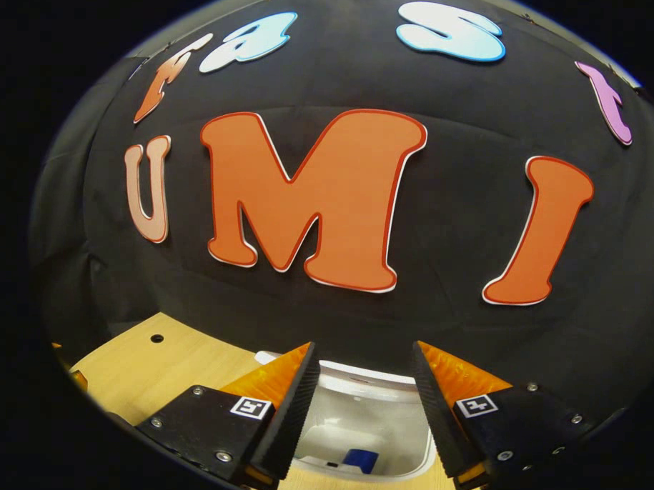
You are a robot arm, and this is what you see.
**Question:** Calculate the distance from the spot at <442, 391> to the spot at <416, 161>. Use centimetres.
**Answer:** 27.6

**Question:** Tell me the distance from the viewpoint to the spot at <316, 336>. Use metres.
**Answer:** 0.437

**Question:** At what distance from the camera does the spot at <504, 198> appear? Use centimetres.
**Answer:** 23.4

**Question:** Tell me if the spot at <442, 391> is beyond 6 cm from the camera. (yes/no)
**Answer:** yes

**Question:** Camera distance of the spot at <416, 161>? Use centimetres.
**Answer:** 25.6

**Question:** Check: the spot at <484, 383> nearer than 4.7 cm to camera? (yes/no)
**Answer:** no

